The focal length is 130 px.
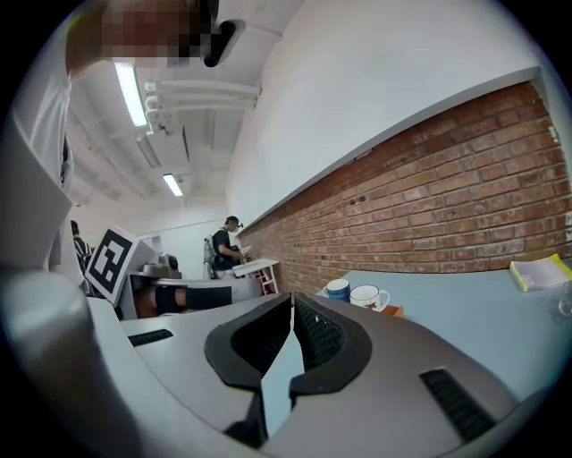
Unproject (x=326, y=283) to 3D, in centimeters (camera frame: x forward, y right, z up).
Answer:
(110.1, 29.7, -47.4)

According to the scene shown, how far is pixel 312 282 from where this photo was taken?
1.281 m

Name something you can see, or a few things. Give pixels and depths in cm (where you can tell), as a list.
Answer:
- brick wall (466,205)
- person (222,248)
- blue cup (338,288): 37.6 cm

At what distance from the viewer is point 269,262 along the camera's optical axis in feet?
6.322

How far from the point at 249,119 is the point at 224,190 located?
129.96 inches

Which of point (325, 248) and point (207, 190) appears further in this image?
point (207, 190)

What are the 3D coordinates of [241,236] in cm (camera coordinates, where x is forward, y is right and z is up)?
(387.2, -149.7, -25.3)

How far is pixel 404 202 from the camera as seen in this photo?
524 millimetres

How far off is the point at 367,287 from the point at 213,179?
4.309 meters

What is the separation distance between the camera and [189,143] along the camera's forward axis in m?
1.952

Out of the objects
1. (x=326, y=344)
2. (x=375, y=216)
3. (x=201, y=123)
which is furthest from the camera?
(x=201, y=123)

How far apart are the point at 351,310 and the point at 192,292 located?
0.420ft

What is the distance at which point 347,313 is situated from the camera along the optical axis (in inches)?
2.71

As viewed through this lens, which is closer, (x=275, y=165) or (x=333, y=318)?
(x=333, y=318)

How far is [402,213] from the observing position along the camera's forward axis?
1.773ft

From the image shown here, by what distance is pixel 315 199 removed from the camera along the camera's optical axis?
104.1cm

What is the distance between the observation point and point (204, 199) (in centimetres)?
399.5

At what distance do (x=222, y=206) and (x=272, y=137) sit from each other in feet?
12.538
